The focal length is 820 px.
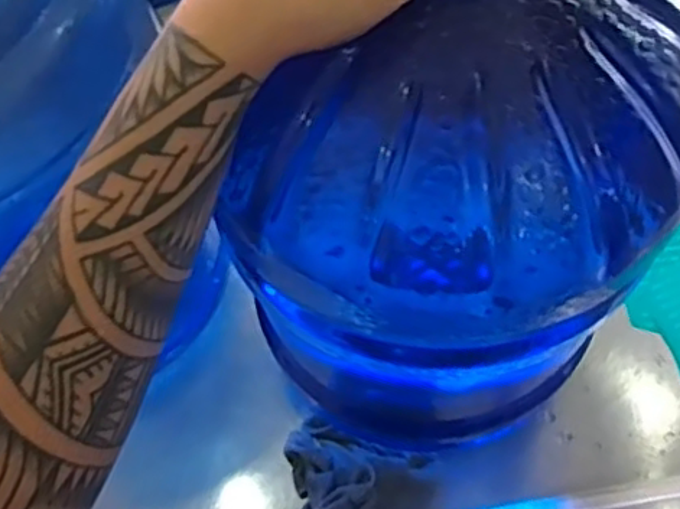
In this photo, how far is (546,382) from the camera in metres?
0.57

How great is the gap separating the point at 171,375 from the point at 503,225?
42.3cm

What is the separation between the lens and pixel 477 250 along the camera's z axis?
32.7 cm

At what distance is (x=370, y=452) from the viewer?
24.17 inches

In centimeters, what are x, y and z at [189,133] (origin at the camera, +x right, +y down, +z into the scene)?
(-5.2, -4.2, 29.2)

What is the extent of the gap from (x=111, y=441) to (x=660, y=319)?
48.8 centimetres

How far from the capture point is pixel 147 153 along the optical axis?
0.29 m

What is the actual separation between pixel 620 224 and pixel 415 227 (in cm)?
8.8

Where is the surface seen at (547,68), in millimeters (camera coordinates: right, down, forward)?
(78, -70, 308)

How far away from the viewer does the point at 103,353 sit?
30.9 cm

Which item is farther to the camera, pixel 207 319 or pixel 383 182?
pixel 207 319

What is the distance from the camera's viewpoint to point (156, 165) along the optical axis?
11.51 inches

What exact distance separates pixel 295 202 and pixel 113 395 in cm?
10.3

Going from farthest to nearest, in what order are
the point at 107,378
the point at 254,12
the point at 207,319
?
the point at 207,319 > the point at 107,378 > the point at 254,12

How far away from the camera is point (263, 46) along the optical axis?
286 millimetres

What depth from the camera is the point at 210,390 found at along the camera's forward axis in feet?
2.26

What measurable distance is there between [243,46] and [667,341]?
502 mm

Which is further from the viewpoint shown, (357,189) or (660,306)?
(660,306)

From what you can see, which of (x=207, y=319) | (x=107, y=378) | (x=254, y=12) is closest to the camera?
(x=254, y=12)

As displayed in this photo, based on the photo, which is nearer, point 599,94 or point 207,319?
point 599,94

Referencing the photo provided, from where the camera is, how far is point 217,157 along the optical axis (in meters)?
0.30

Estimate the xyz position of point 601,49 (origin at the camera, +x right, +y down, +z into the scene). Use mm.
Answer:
(101, -79, 314)

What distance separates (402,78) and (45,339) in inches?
6.36
